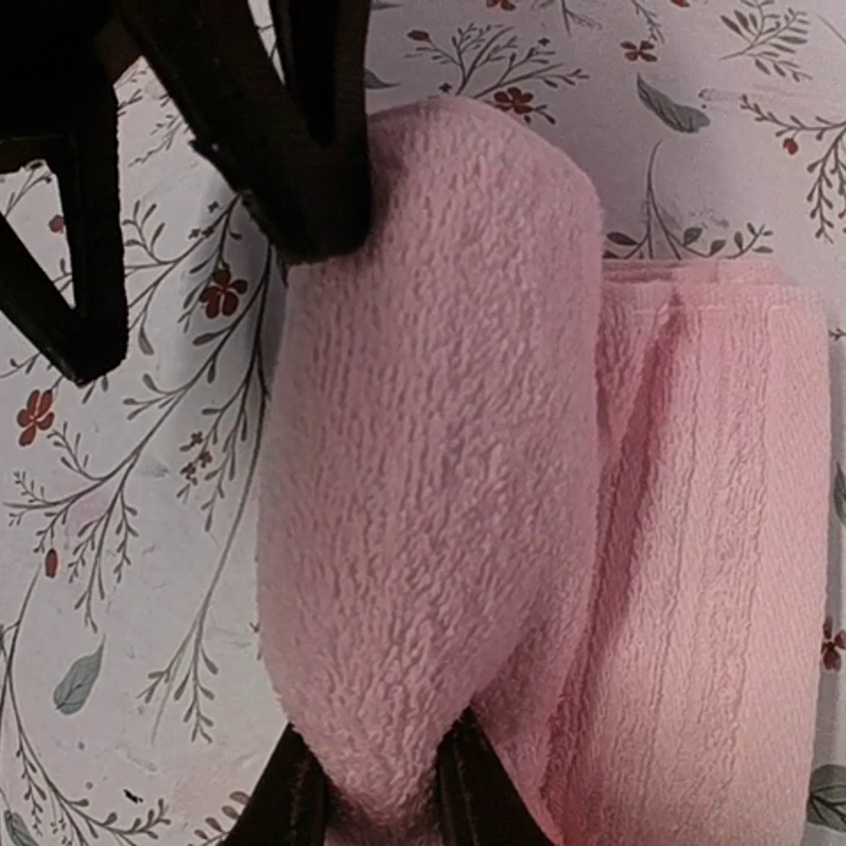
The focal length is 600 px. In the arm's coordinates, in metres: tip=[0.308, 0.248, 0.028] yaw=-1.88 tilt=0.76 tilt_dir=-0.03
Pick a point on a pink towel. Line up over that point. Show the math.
Pink towel: pixel (543, 497)
Spot straight below the gripper: (416, 699)
Offset right in the image ~ 0.028 m
Offset up in the image ~ 0.037 m
Image right, in the arm's axes = (cos(yaw), sin(yaw)) = (cos(-1.88), sin(-1.88)) = (-0.304, -0.953)
Image up, in the arm's axes = (-sin(yaw), cos(yaw)) = (0.953, -0.304)
Move = offset right * image right + offset up * image up = 0.028 * (-0.304, -0.953) + 0.037 * (0.953, -0.304) = (0.027, -0.038) m
New position = tip + move = (0.308, 0.248) + (0.027, -0.038) = (0.335, 0.210) m
Distance to move = sqrt(0.027**2 + (-0.038)**2) = 0.047 m
Lined up before moving (within 0.02 m)? 0.047 >= 0.02, so no
